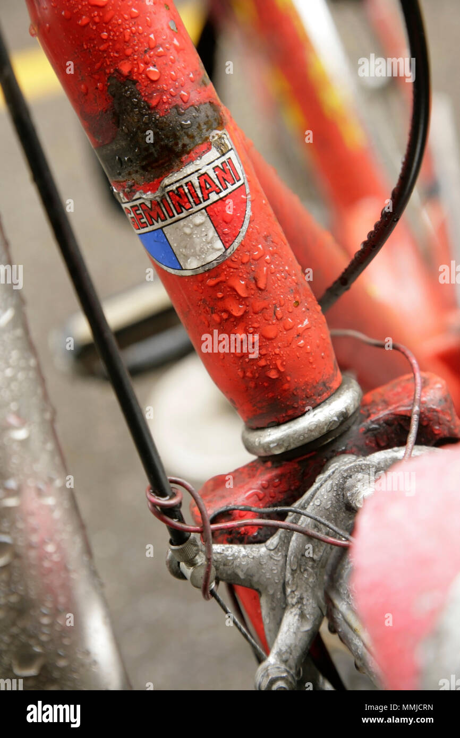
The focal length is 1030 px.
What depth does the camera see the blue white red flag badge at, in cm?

I'd estimate 28.9cm.

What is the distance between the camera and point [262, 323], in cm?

Around 30.0cm.

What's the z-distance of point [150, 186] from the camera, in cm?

Around 28.9cm.

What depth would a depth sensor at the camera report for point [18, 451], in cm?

Roughly 31.3cm.

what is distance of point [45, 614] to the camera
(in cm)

31.5cm.

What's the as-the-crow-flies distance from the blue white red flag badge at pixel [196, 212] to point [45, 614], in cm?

The distance is about 13.1cm.

